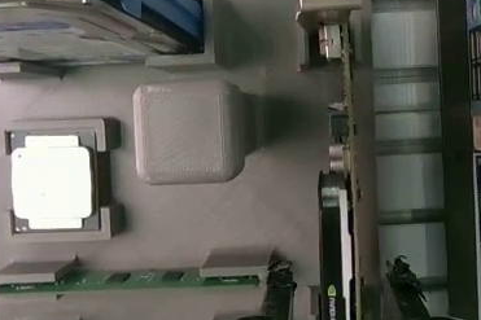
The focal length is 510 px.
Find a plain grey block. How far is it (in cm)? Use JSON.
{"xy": [189, 125], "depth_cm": 14.1}
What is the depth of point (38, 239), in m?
0.270
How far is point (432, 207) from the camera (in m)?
0.289
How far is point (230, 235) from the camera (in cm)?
28.4
